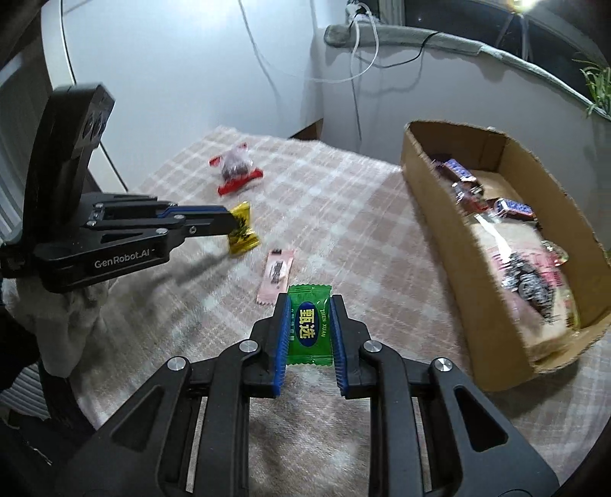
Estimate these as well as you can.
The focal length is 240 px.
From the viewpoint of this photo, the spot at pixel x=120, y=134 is 27.1 cm away.
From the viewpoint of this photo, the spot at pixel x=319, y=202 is 23.4 cm away.
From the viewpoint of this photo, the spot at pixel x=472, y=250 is 11.0 cm away.
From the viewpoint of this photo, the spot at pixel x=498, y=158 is 22.4 cm away.
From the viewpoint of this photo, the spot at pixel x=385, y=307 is 15.5 cm away.
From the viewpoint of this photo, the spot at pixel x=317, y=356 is 10.4 cm away.
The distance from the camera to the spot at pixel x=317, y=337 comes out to 10.6 cm.
